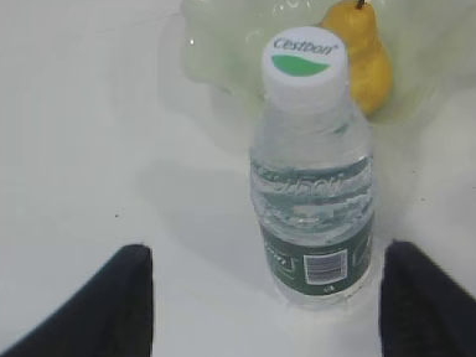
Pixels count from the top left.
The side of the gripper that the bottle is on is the right.
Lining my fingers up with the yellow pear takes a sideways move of 53mm right.
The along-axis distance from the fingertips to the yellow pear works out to 266mm.
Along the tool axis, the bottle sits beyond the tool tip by 125mm.
